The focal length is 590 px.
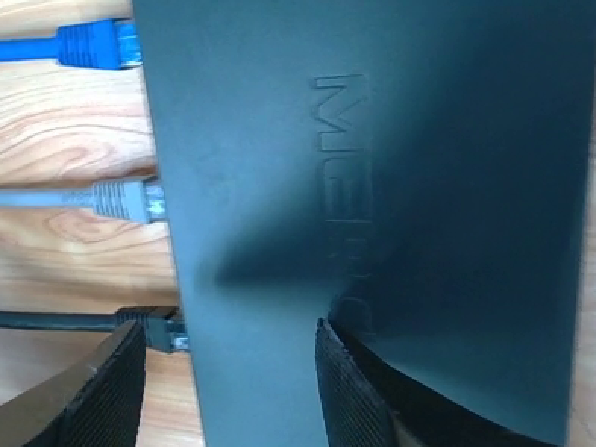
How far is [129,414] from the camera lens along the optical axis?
0.393ft

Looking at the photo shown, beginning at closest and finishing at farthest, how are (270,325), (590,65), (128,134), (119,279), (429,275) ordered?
(590,65)
(429,275)
(270,325)
(128,134)
(119,279)

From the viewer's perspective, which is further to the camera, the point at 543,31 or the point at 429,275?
the point at 429,275

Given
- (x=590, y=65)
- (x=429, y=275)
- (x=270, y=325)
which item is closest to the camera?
(x=590, y=65)

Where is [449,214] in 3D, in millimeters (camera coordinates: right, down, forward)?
(32, -2, 128)

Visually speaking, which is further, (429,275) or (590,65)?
(429,275)

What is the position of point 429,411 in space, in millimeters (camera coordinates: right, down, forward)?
(20, 28, 90)

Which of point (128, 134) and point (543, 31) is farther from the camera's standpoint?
point (128, 134)

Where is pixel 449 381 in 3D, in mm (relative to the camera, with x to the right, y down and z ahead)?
(35, 37, 141)

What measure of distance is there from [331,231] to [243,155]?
0.03m

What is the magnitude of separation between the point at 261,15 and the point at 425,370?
0.09 metres

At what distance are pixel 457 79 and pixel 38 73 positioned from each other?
0.13m

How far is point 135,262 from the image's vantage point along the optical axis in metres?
0.20

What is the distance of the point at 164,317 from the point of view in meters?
0.18

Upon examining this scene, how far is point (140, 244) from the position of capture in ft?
0.63

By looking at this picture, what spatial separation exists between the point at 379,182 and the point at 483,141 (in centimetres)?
2.2

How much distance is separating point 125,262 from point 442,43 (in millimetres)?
128

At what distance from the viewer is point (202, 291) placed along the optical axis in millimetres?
158

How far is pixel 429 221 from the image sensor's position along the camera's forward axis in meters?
0.13

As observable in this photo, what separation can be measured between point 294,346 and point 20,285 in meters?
0.13

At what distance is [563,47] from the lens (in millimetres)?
111

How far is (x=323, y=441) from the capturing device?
0.16 meters

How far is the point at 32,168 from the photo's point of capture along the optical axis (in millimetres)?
199
